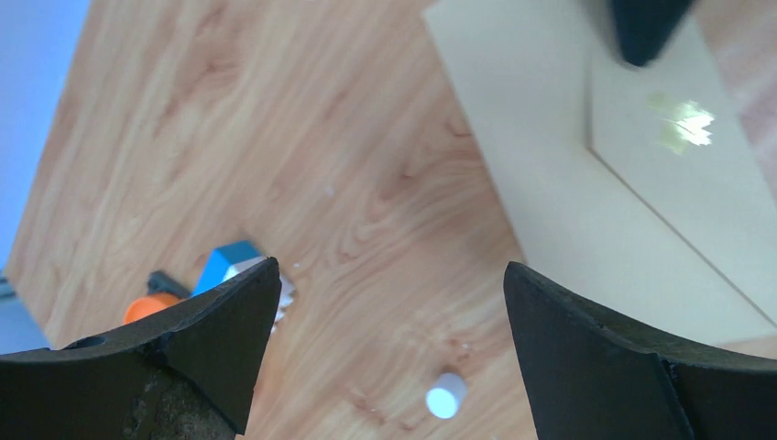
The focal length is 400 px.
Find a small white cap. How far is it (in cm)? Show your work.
Location: (446, 394)
Opposite edges: (435, 415), (456, 375)
Apparent span = √((456 - 435)² + (415 - 375)²) = 45 px
Actual span ≈ 2.7 cm
Distance = focal length · actual span / apparent span = 400 · 2.7 / 45 = 24.0 cm
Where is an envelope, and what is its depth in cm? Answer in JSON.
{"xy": [640, 210], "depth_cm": 19.6}
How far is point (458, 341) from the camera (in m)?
0.25
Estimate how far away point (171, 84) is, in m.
0.32
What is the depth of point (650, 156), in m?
0.19
